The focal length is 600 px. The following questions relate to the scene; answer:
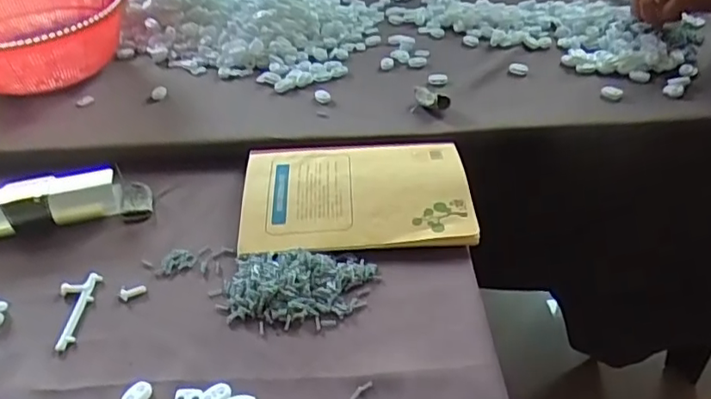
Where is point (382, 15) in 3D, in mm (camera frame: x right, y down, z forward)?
(40, -270, 877)

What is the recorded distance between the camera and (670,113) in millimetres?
641

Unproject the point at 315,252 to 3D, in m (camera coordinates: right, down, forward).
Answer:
(-0.034, 0.045, 0.510)

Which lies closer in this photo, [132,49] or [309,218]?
[309,218]

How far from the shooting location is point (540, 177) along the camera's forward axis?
678 mm

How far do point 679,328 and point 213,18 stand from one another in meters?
0.83

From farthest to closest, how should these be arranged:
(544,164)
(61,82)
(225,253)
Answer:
1. (61,82)
2. (544,164)
3. (225,253)

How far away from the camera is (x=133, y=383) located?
0.42 metres

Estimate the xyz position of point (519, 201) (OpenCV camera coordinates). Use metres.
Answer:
(0.194, 0.003, 0.705)

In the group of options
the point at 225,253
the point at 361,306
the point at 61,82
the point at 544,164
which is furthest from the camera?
the point at 61,82

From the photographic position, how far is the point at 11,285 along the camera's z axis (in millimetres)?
507

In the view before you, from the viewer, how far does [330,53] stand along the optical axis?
2.557 feet

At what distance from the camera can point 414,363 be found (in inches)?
16.97

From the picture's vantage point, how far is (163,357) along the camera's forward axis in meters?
0.45

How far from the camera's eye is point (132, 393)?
16.28 inches

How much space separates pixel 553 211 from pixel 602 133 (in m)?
0.13

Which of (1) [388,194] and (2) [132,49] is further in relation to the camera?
(2) [132,49]

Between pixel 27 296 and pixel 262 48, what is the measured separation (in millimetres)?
423

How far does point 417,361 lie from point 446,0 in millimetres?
625

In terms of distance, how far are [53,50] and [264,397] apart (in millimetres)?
533

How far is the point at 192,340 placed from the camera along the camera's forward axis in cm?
45.6

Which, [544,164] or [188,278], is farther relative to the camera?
[544,164]

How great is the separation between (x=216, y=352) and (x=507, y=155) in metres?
0.38
